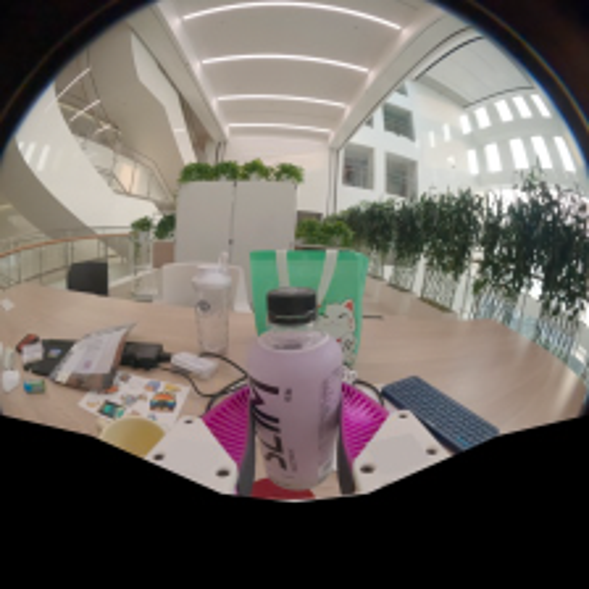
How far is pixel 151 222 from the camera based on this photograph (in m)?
2.591

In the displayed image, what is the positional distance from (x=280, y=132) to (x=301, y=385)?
7.893m

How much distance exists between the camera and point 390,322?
34.45 inches

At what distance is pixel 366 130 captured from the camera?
551.1cm

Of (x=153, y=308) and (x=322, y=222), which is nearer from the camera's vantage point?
(x=153, y=308)

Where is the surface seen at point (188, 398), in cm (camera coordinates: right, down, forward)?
(-19.3, 18.8, 34.8)

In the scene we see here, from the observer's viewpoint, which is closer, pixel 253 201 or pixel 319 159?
pixel 253 201

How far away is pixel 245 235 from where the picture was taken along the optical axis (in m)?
2.676

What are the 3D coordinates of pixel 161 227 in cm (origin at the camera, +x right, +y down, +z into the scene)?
(-184.9, -90.6, 268.2)

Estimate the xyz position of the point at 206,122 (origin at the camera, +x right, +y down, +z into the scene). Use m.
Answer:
(-2.534, -4.838, 4.734)

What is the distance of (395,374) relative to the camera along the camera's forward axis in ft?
1.592

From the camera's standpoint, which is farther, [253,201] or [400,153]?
[400,153]

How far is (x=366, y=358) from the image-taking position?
56.4 centimetres

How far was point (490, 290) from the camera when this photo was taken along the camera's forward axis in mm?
1912

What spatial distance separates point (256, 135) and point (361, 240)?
5027mm

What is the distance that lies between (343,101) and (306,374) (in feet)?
23.287

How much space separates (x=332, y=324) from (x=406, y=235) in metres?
3.321

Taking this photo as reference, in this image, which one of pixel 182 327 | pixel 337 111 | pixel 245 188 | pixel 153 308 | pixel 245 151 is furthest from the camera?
pixel 245 151

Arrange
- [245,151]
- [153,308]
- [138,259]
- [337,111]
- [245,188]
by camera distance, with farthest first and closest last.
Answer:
[245,151] > [337,111] > [138,259] > [245,188] > [153,308]

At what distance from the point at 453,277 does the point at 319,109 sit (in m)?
5.953

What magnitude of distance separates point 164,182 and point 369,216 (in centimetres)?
501.6

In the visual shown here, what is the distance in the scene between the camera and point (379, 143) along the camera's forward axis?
17.818 ft

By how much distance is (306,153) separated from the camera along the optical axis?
246.48 inches
